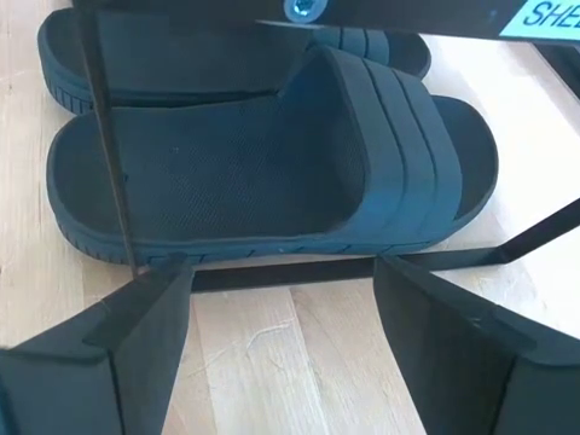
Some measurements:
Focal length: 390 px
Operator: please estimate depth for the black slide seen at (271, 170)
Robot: 20.1 cm
